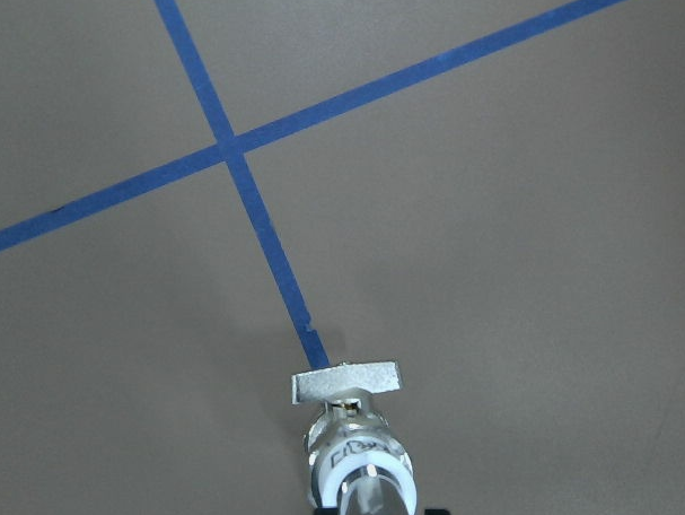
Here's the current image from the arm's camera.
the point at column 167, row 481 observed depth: 27 cm.
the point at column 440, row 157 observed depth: 28 cm.
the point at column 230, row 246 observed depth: 27 cm.
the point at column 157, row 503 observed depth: 27 cm.
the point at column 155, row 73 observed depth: 27 cm.
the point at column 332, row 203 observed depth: 28 cm.
